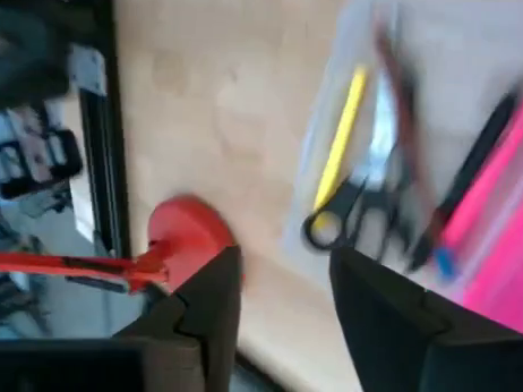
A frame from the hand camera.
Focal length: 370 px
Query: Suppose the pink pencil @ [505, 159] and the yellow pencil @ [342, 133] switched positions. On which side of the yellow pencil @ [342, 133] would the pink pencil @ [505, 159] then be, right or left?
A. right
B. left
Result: B
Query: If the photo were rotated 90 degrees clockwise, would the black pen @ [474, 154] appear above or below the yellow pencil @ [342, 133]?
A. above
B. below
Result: B
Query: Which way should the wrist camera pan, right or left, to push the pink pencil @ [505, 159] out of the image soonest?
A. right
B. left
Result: B
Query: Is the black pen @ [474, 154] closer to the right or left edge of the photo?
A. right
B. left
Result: A
